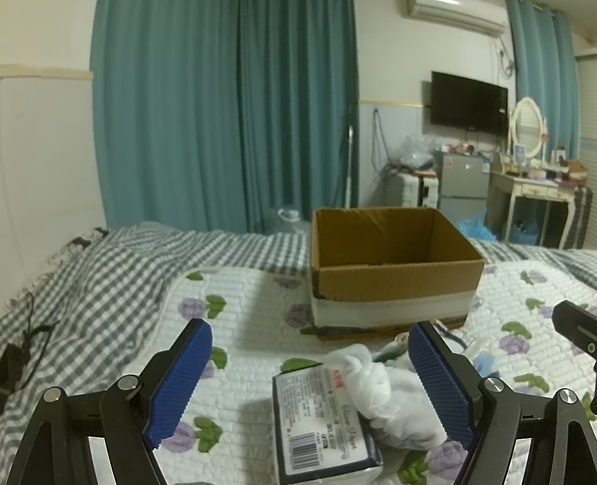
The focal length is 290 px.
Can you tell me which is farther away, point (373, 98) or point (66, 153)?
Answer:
point (373, 98)
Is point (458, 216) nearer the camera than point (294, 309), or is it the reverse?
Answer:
point (294, 309)
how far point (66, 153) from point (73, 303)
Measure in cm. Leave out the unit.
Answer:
46.1
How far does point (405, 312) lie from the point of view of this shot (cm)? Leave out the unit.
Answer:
32.8
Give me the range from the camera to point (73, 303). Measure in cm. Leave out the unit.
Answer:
31.4
